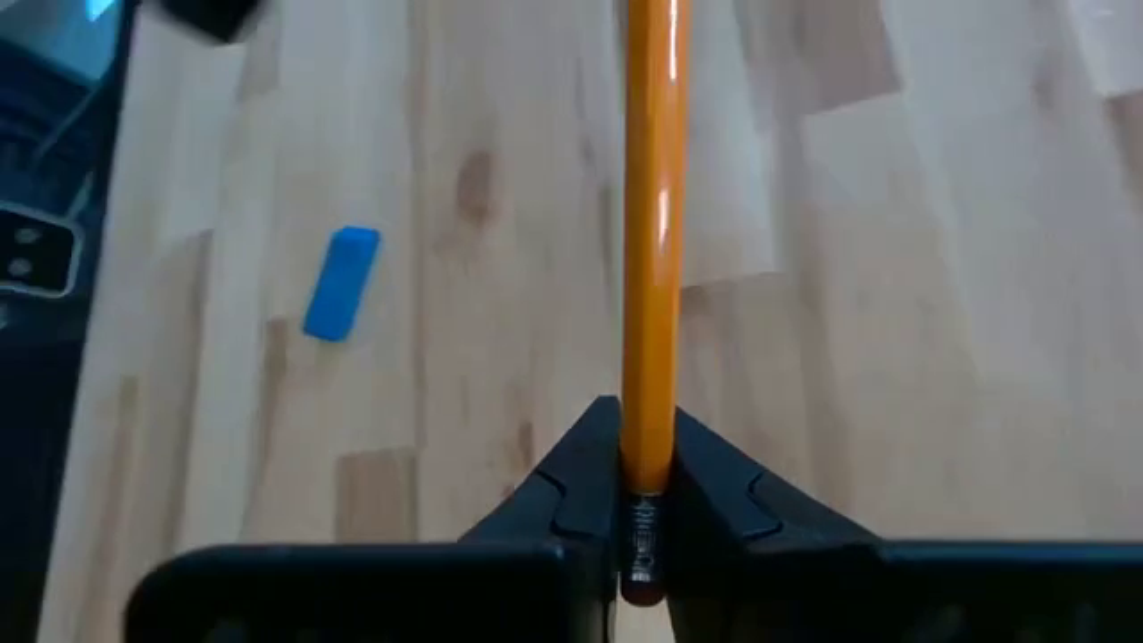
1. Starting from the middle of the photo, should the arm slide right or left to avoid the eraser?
Right
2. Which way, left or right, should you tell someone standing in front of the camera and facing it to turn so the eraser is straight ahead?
Right
